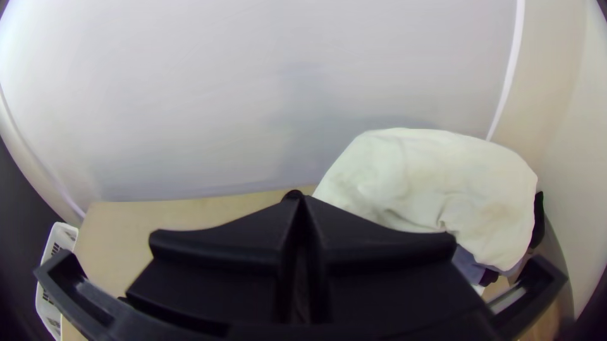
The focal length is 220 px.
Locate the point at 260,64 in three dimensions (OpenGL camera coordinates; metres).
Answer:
(-0.078, 0.144, -0.364)

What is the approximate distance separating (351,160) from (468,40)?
1.325 feet

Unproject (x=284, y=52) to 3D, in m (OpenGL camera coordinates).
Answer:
(-0.033, 0.161, -0.355)

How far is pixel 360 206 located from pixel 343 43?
10.98 inches

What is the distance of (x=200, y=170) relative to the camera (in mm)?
524

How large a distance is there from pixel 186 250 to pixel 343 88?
0.413 meters

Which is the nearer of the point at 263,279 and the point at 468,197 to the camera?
the point at 263,279

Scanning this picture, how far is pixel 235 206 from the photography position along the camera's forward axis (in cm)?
45.4

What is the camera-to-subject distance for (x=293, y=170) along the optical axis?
547 mm

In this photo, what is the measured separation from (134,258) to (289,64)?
0.578 metres

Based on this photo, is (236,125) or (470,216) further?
(236,125)

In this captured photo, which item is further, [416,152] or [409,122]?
[409,122]

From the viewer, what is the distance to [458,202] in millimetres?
178

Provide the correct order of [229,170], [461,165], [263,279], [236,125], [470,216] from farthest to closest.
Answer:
[229,170], [236,125], [461,165], [470,216], [263,279]

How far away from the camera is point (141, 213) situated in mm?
463

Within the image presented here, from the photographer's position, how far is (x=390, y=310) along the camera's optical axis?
0.090ft

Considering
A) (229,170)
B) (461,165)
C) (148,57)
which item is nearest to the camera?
(461,165)

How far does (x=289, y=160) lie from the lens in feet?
1.719

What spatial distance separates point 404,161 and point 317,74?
23.5 cm

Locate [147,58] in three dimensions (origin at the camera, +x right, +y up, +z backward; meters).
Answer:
(-0.304, 0.168, -0.314)

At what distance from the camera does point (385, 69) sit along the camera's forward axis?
1.277 feet

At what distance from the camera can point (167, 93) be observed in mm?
375

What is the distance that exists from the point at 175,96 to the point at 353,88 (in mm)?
364
